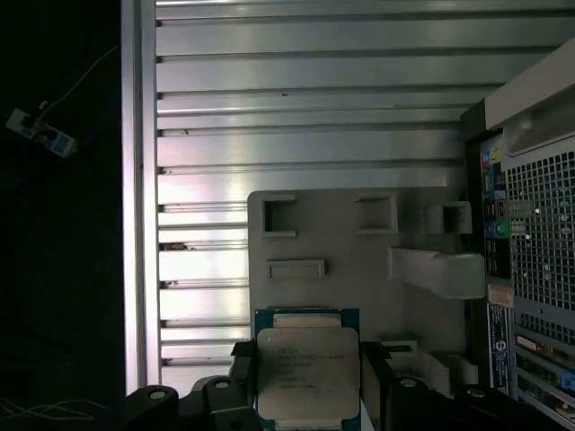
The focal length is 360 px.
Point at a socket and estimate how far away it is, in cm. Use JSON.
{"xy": [63, 145], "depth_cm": 115.9}
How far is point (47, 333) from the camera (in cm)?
116.4
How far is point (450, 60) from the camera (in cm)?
37.3
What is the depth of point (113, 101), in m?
1.194
